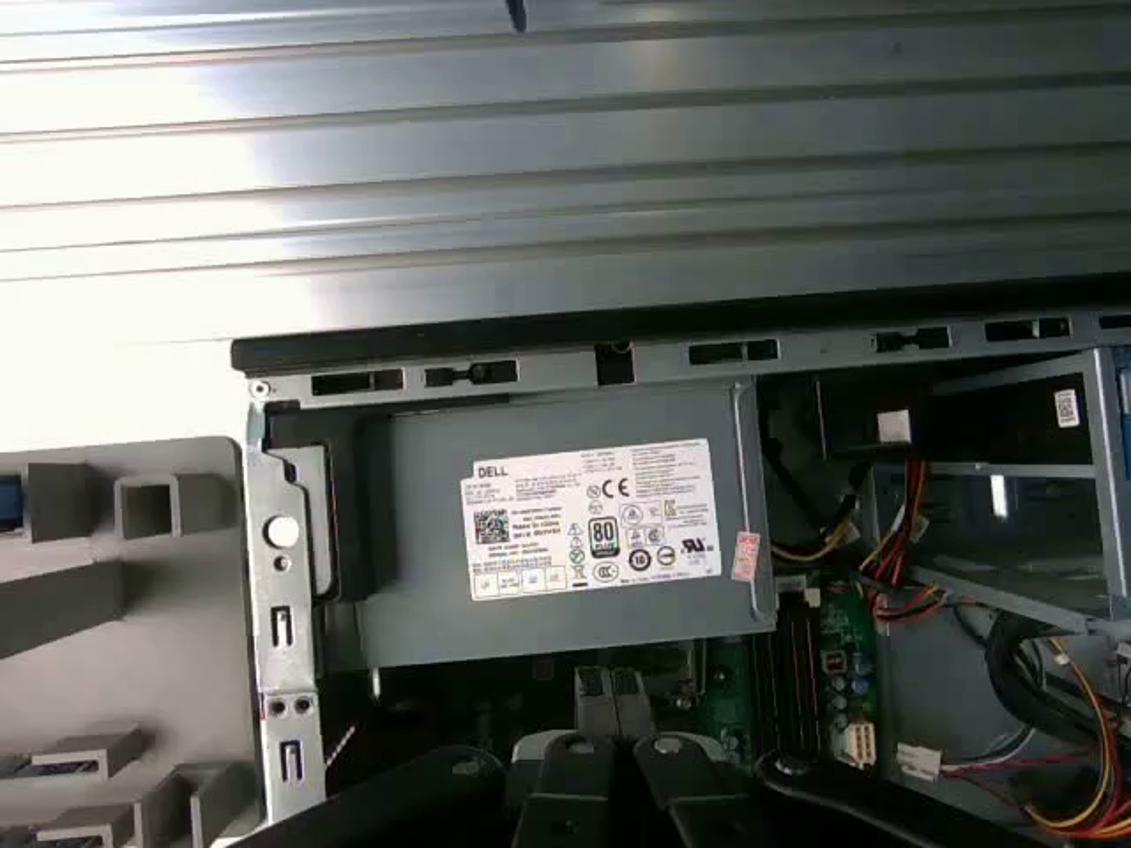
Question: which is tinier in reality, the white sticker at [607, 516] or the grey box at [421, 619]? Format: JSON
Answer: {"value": "white sticker"}

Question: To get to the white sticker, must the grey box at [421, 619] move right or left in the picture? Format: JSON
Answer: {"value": "right"}

